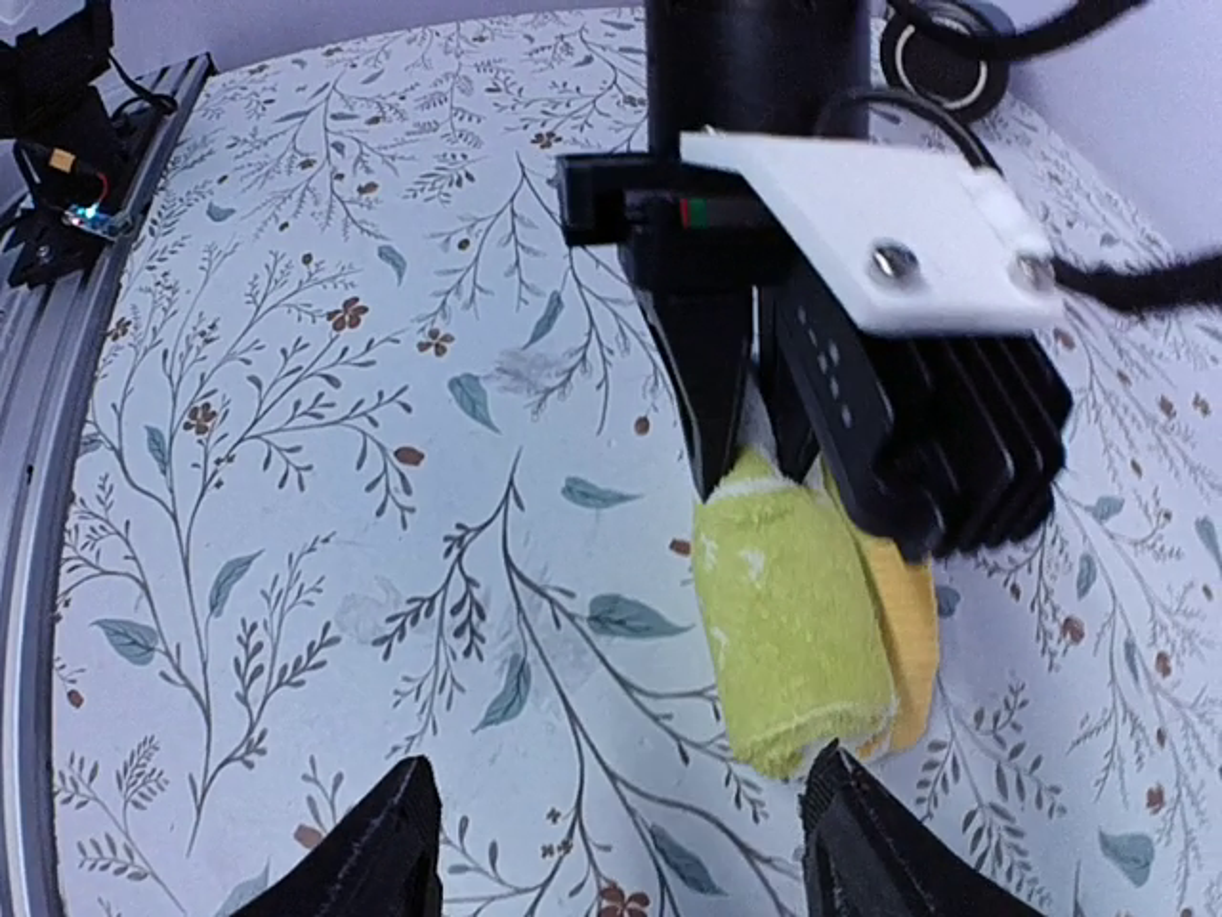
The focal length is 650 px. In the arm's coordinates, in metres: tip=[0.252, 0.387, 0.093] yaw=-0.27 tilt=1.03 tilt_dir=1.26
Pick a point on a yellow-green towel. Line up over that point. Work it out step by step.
Yellow-green towel: pixel (783, 587)
Going straight down, the gripper lands at: (605, 812)
Error right in the picture ≈ 0.043 m
Error up in the picture ≈ 0.049 m
Picture right, in the arm's axes = (cos(yaw), sin(yaw)) = (cos(-0.27), sin(-0.27)) = (0.964, -0.267)
Picture up, in the arm's axes = (-sin(yaw), cos(yaw)) = (0.267, 0.964)
Move = error right × picture right + error up × picture up = 0.043 × (0.964, -0.267) + 0.049 × (0.267, 0.964) = (0.055, 0.036) m
Target = tip + move = (0.252, 0.387) + (0.055, 0.036) = (0.307, 0.423) m
Length of the move = √(0.055² + 0.036²) = 0.066 m
Lined up before the move (within 0.02 m)? 0.066 ≥ 0.02, so no
